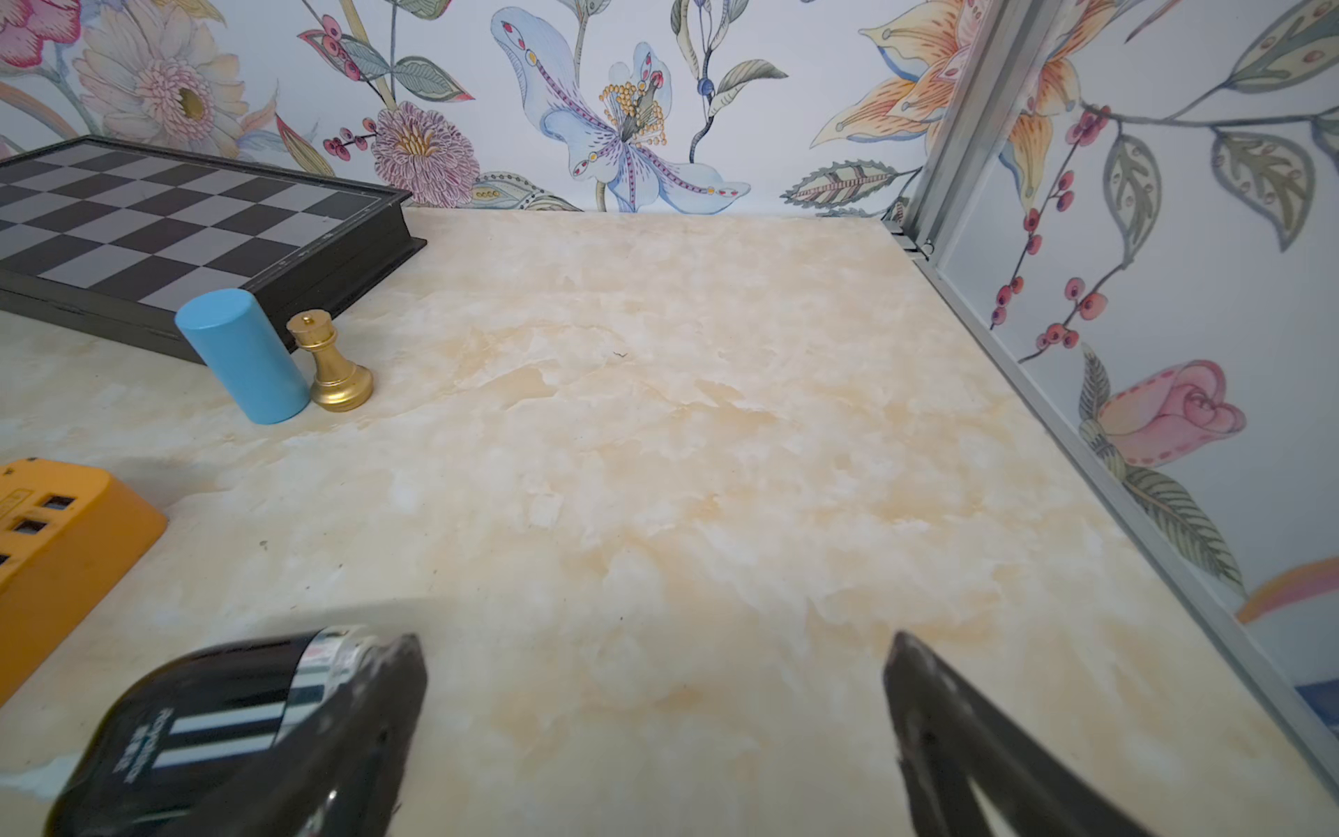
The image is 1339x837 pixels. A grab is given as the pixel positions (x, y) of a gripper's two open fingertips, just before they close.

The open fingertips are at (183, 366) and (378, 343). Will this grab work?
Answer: Yes

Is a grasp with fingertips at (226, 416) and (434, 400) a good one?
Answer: No

